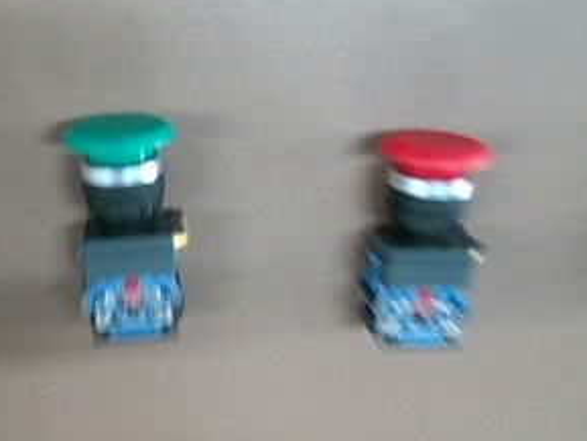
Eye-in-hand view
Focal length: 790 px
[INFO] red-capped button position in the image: (425, 238)
